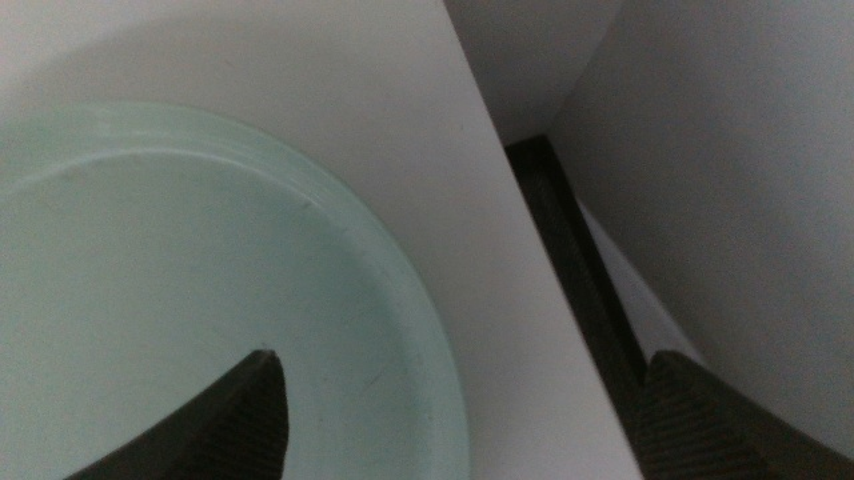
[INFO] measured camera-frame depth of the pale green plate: 18 cm
